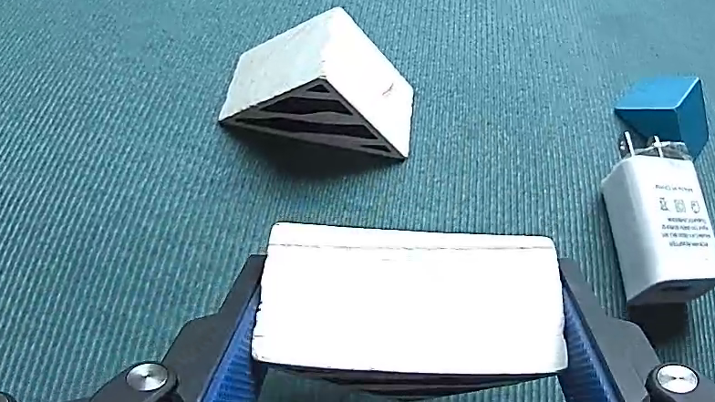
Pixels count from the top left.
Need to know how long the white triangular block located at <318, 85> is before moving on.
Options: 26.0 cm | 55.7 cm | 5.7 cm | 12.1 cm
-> 5.7 cm
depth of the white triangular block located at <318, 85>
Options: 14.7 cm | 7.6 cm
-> 14.7 cm
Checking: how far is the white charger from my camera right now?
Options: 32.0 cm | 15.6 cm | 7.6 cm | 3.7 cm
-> 15.6 cm
